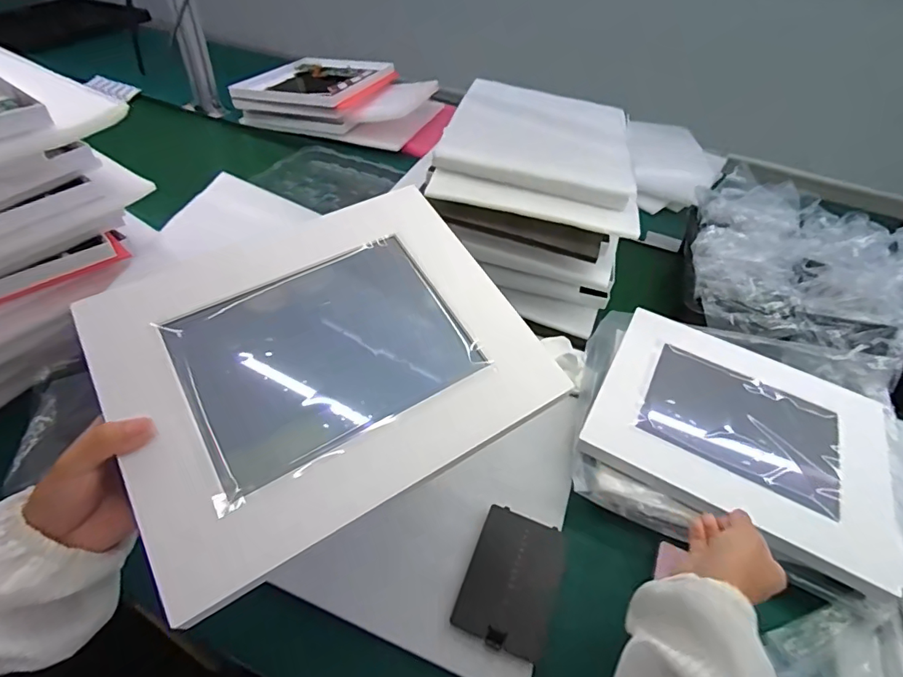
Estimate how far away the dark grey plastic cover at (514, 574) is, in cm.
45.7
